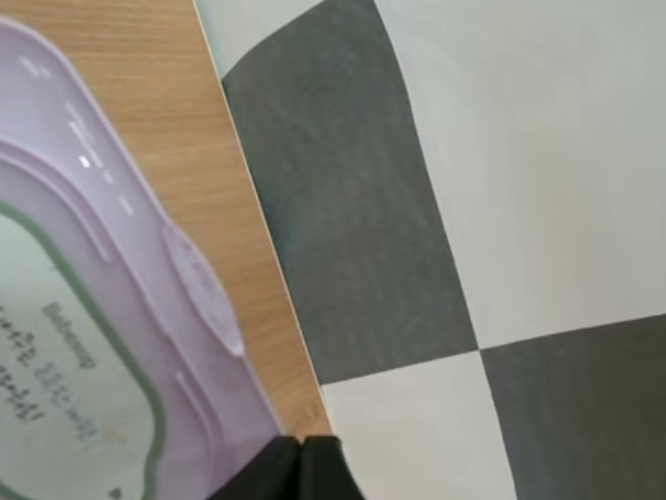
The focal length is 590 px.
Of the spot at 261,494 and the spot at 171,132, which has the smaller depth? The spot at 261,494 is nearer the lens.
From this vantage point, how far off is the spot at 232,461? Depth: 23.3 cm.
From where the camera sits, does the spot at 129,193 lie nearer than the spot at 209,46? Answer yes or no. Yes.
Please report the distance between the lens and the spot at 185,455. Approximately 22.3 cm.
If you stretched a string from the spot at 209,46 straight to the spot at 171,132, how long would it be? They're about 5.5 cm apart.
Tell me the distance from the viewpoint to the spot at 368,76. I'd estimate 24.1 cm.
